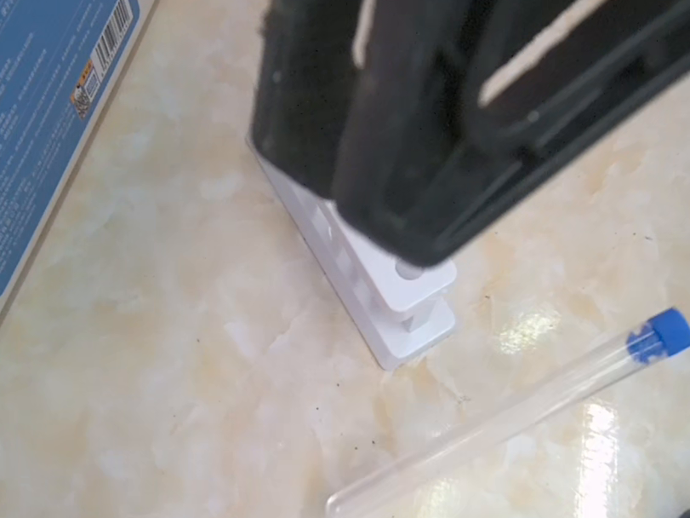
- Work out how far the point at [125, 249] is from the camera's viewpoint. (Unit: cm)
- 31.6 cm.
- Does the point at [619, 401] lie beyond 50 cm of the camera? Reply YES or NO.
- NO.
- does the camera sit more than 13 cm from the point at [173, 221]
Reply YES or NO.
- YES.
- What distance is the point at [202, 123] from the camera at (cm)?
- 35.2 cm.
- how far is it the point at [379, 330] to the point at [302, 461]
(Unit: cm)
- 7.1 cm.
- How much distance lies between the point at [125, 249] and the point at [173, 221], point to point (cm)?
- 2.9 cm.
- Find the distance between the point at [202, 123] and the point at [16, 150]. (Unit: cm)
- 10.7 cm.
